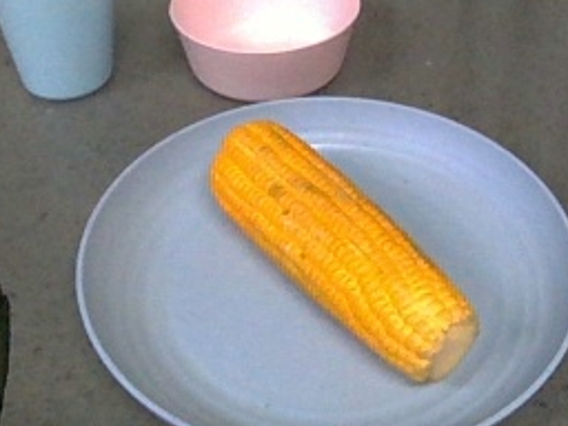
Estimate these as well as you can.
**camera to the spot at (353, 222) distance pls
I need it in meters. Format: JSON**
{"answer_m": 0.379}

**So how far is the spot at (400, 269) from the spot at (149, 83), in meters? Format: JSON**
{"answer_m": 0.259}

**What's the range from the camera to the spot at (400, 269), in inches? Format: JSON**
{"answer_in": 14.2}

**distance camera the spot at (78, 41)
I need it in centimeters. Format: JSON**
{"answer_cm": 51.6}

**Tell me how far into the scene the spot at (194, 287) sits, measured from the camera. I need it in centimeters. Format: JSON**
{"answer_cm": 41.4}

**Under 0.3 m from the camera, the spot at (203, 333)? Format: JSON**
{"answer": false}

